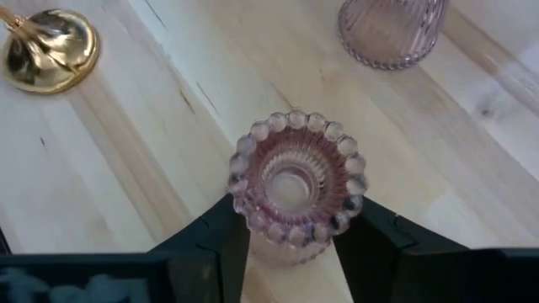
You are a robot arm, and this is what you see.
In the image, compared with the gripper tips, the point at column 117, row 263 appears lower.
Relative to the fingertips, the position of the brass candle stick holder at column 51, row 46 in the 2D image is higher.
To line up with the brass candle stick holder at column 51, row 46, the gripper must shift left.
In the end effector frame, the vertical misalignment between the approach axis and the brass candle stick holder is 58 millimetres up.
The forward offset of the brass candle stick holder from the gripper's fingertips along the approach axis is 96 millimetres.
